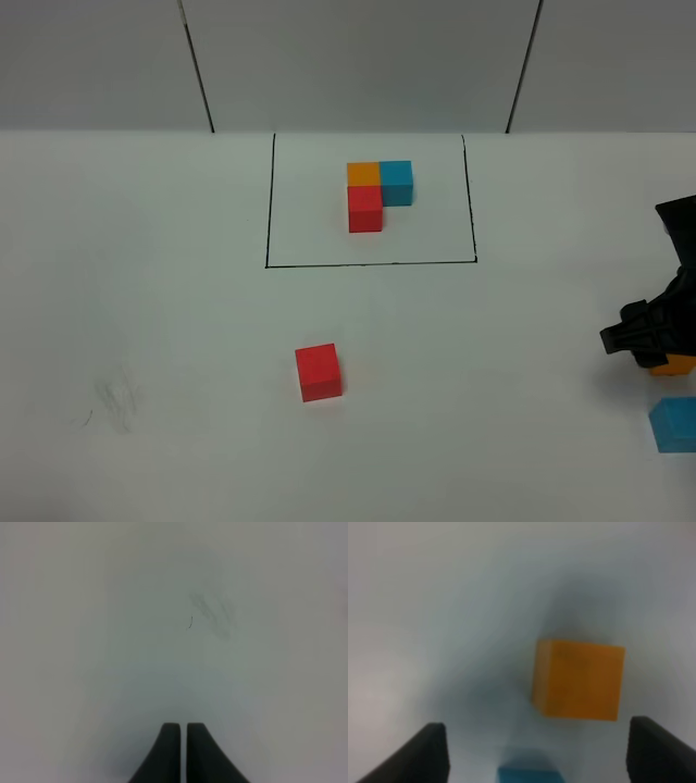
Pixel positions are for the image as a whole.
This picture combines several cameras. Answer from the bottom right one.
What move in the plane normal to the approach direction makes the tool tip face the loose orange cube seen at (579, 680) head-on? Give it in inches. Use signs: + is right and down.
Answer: +0.9, -0.1
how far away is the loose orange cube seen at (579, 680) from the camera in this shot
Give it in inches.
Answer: 6.2
